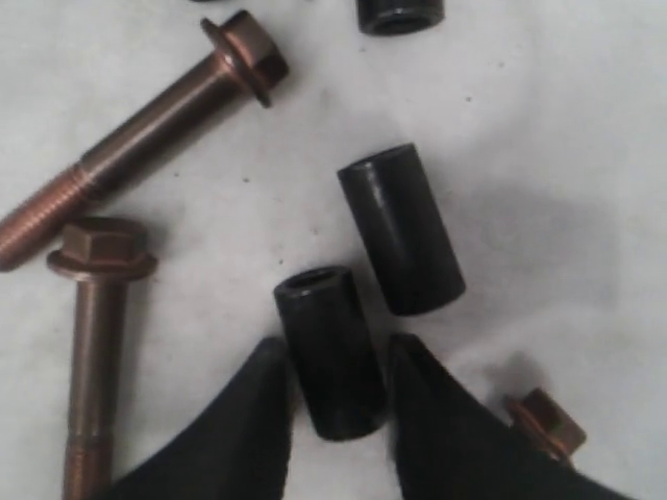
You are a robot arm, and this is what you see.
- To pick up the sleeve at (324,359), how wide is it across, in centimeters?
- Looks like 1.8cm.
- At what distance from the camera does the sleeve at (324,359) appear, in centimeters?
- The depth is 10.4cm.
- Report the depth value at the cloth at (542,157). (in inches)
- The depth is 4.8in.
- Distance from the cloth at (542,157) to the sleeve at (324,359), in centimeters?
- 7.0cm or so.
